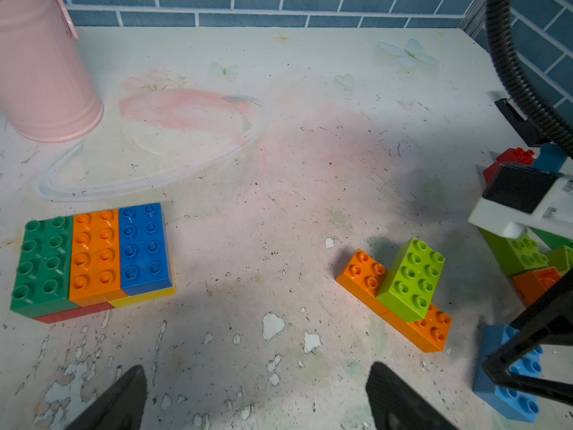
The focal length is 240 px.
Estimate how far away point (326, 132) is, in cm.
32.4
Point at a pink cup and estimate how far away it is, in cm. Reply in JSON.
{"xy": [5, 39], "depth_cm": 18.8}
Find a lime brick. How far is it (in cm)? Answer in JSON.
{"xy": [519, 256], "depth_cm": 25.0}
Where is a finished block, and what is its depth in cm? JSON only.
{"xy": [407, 290], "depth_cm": 19.2}
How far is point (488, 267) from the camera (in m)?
0.26
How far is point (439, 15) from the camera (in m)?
0.55
